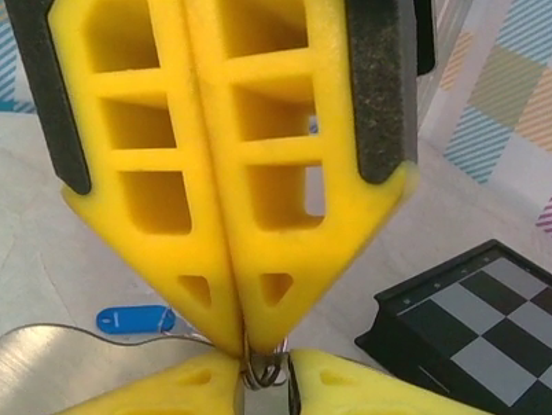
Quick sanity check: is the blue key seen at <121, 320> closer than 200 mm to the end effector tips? no
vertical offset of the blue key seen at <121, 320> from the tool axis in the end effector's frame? down: 154 mm
